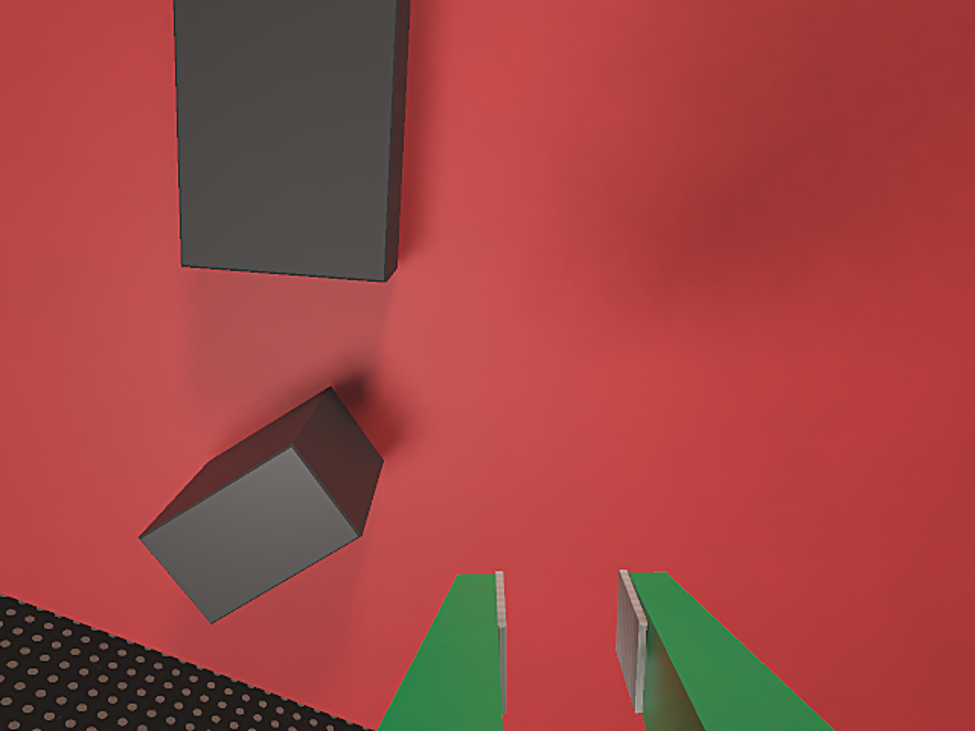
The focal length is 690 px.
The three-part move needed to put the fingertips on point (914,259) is 15.6 cm to the right, 5.0 cm up and 15.9 cm forward.
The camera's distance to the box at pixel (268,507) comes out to 21.6 cm.
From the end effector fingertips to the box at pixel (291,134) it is 16.1 cm.
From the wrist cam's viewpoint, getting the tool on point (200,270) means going up.
